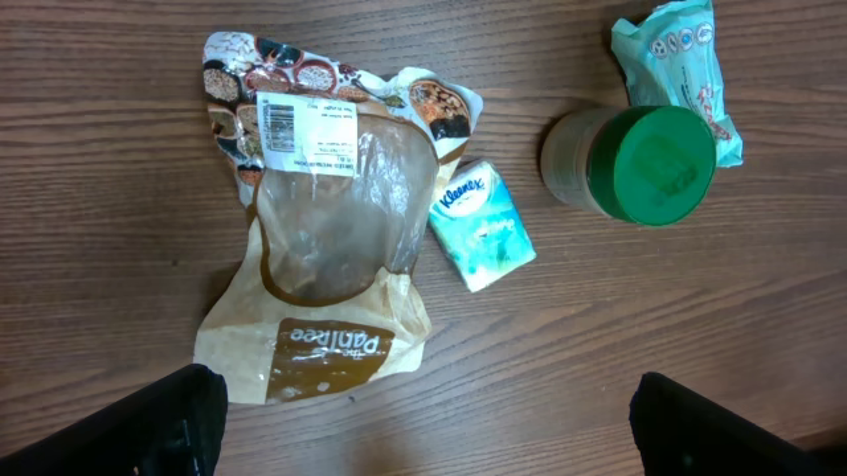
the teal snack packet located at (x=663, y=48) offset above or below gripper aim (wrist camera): up by 62 millimeters
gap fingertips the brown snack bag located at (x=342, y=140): 157 millimeters
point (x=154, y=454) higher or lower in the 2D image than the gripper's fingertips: lower
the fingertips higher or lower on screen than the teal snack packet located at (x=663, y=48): lower
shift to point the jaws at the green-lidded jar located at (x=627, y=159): right by 108 millimeters, up by 10 millimeters
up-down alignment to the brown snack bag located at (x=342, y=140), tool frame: up by 20 millimeters
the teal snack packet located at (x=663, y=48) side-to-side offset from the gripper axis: right by 155 millimeters
